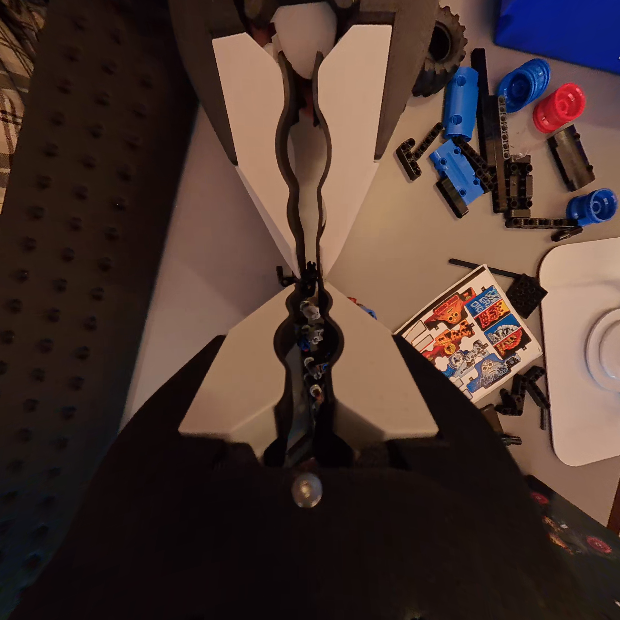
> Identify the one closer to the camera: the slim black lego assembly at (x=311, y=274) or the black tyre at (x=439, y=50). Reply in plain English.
The slim black lego assembly is closer.
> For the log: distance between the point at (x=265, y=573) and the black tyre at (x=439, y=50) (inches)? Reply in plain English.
Around 13.2 inches.
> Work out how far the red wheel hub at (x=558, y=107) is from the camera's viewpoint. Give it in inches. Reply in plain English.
Estimated at 8.9 inches.
